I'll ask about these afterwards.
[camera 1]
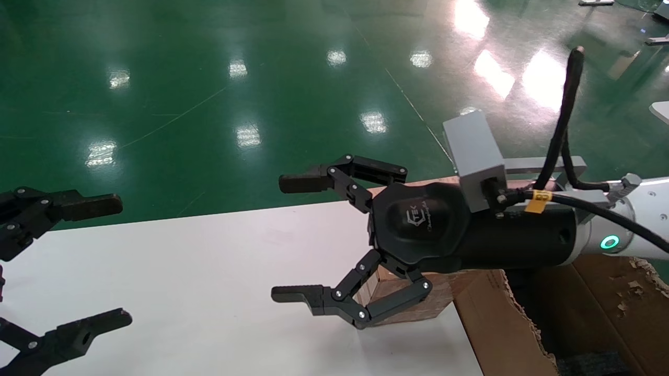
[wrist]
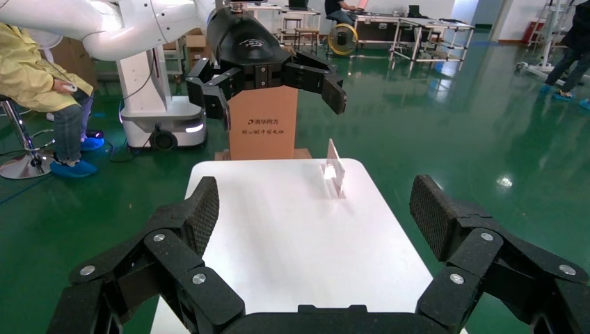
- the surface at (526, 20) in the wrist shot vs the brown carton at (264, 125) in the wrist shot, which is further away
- the surface at (526, 20) in the wrist shot
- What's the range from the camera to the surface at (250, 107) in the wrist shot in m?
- 1.49 meters
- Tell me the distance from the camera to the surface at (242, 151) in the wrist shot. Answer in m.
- 1.61 meters
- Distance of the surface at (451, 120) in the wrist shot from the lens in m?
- 3.09 meters
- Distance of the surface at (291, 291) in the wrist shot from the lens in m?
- 0.60 meters
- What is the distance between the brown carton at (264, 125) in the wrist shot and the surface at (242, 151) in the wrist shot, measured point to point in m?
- 0.19 meters
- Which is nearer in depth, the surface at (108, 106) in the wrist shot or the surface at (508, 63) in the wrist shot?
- the surface at (108, 106) in the wrist shot
